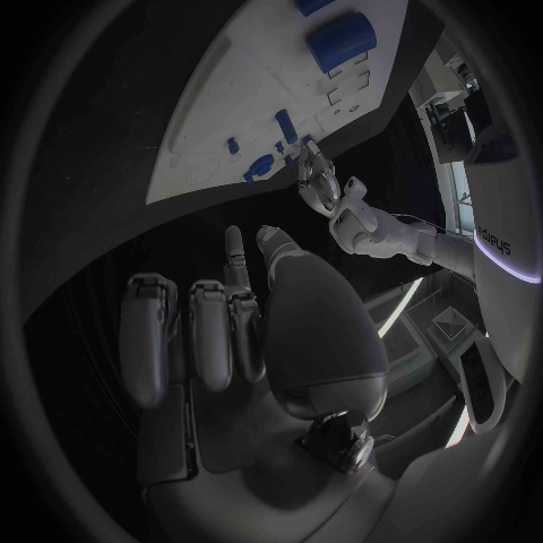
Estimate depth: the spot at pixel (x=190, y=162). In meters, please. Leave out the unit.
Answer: 0.180
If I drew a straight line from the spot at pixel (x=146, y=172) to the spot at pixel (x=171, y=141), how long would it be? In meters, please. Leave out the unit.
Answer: 0.062
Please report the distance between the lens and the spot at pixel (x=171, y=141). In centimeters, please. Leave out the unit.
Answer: 11.9
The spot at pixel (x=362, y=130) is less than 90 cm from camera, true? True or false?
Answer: true
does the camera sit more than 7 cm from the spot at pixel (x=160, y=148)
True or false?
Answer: true
